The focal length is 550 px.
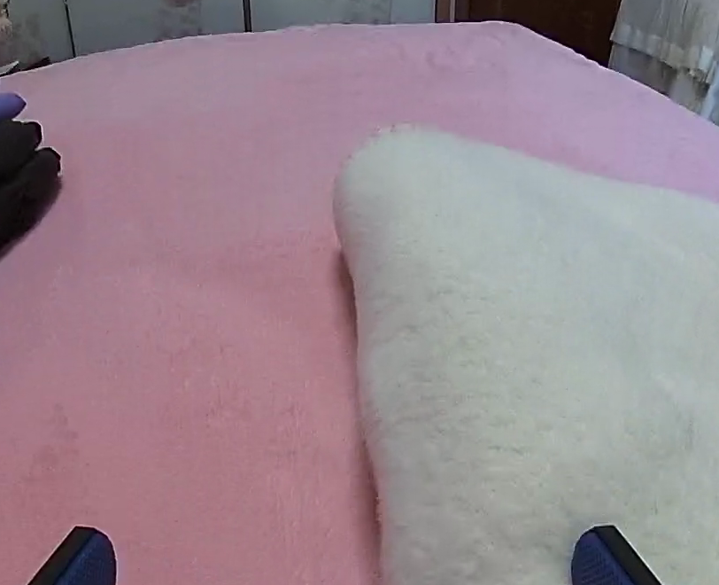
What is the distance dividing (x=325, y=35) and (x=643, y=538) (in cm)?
119.5

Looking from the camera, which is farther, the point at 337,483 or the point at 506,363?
the point at 337,483

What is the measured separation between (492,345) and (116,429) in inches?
6.54

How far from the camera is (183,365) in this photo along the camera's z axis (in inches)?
9.94

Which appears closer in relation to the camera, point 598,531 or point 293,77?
point 598,531

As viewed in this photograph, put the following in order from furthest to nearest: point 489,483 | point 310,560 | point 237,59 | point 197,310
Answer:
point 237,59, point 197,310, point 310,560, point 489,483

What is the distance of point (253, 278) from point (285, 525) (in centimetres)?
16.2

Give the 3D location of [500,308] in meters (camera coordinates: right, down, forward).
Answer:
(0.043, 0.004, 0.164)

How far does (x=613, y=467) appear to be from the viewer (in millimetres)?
113

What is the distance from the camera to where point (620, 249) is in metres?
0.21

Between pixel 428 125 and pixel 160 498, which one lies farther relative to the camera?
pixel 428 125

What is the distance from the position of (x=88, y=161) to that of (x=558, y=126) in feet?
1.64

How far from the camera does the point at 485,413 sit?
135 millimetres

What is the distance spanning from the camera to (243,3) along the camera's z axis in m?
1.80

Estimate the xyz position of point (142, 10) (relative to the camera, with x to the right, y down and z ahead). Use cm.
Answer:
(-79.2, -110.2, 175.4)

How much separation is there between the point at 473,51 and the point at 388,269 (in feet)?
2.88

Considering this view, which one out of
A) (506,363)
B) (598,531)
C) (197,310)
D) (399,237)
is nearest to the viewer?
(598,531)

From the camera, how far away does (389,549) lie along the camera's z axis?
134 millimetres

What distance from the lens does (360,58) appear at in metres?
0.86

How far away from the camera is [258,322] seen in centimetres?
27.9

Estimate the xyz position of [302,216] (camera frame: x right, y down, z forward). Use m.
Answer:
(-0.039, -0.052, 0.372)

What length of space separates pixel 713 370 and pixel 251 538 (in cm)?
17.2

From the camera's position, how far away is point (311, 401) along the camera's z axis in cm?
23.2
